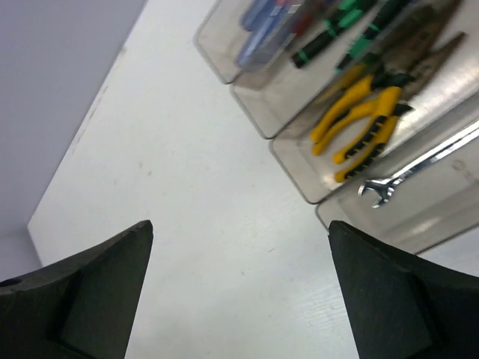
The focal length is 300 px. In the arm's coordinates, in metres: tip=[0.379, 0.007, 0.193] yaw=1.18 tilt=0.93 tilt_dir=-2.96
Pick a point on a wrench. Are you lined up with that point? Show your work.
Wrench: at (385, 186)
Spot straight below the gripper: (353, 187)
Gap right in the picture: about 0.031 m
Gap up in the picture: about 0.003 m
Picture right, in the arm's axes = (cos(yaw), sin(yaw)) = (cos(1.18), sin(1.18)) = (0.381, 0.925)
Picture up, in the arm's axes = (-sin(yaw), cos(yaw)) = (-0.925, 0.381)
Move = gap right * picture right + gap up * picture up = 0.031 * (0.381, 0.925) + 0.003 * (-0.925, 0.381) = (0.009, 0.030) m
Target = tip + move = (0.379, 0.007) + (0.009, 0.030) = (0.388, 0.037) m
Length of the move = sqrt(0.009^2 + 0.030^2) = 0.031 m
Lined up (within 0.02 m)? 0.031 >= 0.02, so no
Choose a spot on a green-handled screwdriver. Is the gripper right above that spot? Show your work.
Green-handled screwdriver: at (349, 10)
Spot straight below the gripper: (353, 187)
Gap right in the picture: about -0.002 m
Gap up in the picture: about 0.173 m
Picture right, in the arm's axes = (cos(yaw), sin(yaw)) = (cos(1.18), sin(1.18)) = (0.381, 0.925)
Picture up, in the arm's axes = (-sin(yaw), cos(yaw)) = (-0.925, 0.381)
Move = gap right * picture right + gap up * picture up = -0.002 * (0.381, 0.925) + 0.173 * (-0.925, 0.381) = (-0.161, 0.064) m
Target = tip + move = (0.379, 0.007) + (-0.161, 0.064) = (0.218, 0.071) m
Length of the move = sqrt((-0.161)^2 + 0.064^2) = 0.173 m
Lined up (within 0.02 m)? 0.173 >= 0.02, so no
